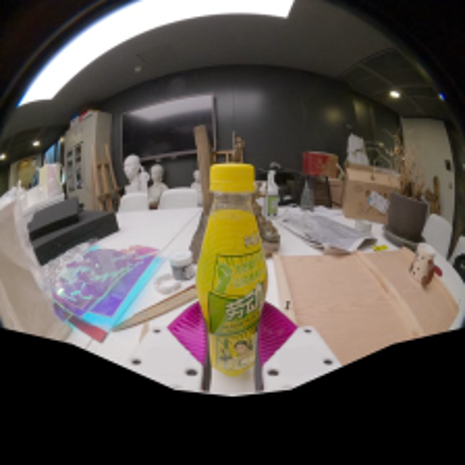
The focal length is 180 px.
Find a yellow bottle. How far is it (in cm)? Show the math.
Location: (231, 270)
Edge pixels: (198, 269), (264, 269)
Size in pixels = 264 - 198 = 66 px
Real size ≈ 4.2 cm
Depth = focal length * real size / size in pixels = 180 * 4.2 / 66 = 11.5 cm
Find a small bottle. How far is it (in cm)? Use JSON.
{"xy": [272, 200], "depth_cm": 81.6}
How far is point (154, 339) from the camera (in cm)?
8.5
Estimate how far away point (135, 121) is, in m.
2.08
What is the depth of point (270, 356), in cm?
7.6
